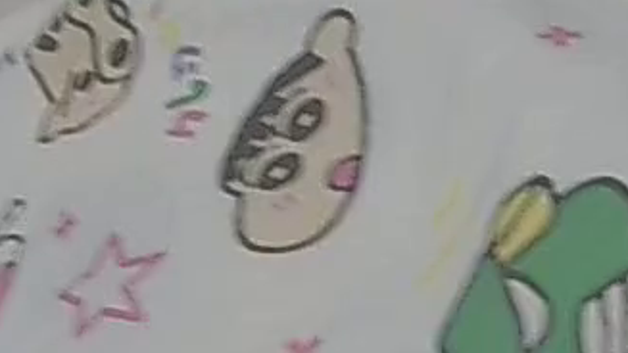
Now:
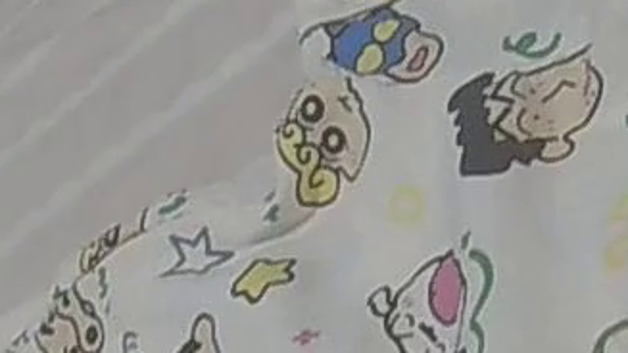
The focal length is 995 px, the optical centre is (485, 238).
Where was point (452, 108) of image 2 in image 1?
out of view
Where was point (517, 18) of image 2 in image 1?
out of view
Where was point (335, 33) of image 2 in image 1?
out of view
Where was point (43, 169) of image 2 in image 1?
out of view
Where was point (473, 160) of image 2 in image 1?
out of view
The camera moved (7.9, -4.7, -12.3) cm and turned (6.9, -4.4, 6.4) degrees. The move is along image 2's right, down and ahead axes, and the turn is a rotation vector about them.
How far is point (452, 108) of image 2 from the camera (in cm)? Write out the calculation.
Same point in image 1: out of view, so can't triangulate
Depth ≈ 31.7 cm
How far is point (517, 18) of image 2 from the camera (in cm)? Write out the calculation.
Same point in image 1: out of view, so can't triangulate
Depth ≈ 33.2 cm
